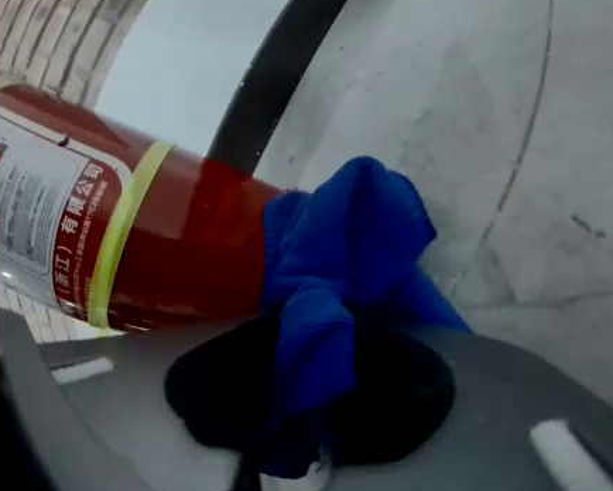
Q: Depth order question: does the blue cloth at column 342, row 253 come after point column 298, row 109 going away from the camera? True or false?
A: false
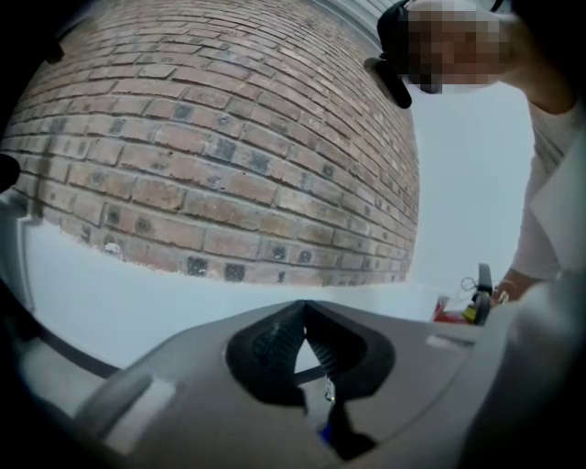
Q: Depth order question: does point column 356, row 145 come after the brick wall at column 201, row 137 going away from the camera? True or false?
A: true
